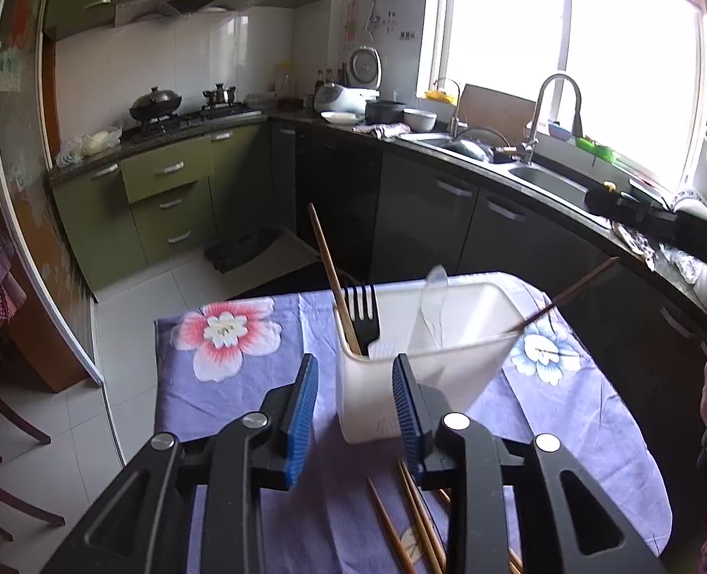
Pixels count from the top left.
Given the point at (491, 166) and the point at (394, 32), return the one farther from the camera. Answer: the point at (394, 32)
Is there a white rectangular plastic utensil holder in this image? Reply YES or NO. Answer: YES
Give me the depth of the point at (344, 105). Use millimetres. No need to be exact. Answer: about 1291 millimeters
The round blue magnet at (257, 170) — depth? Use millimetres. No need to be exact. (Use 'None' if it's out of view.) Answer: None
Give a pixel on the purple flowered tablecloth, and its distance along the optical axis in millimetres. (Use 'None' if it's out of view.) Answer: (237, 391), 320 millimeters
